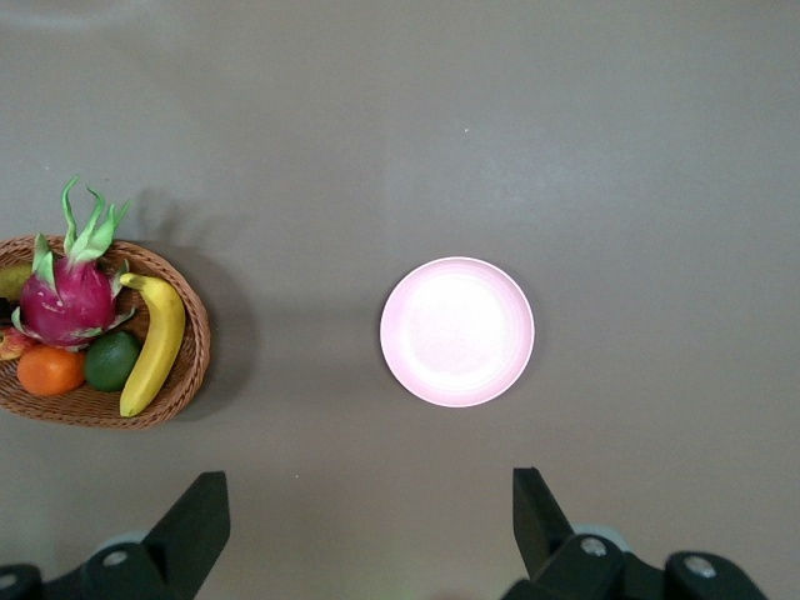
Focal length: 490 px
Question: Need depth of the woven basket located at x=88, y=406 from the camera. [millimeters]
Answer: That's 639 millimeters.

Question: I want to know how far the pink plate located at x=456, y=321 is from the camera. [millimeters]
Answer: 631 millimeters or so.

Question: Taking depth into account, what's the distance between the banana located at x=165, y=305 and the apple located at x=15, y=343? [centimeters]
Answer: About 18.5 centimeters.

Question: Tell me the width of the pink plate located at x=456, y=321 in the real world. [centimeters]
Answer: About 19.5 centimeters, judging by the image.

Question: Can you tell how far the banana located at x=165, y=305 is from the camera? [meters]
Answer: Depth: 0.597 meters.

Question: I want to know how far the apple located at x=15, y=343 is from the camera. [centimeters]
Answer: Somewhere near 58.5 centimeters.

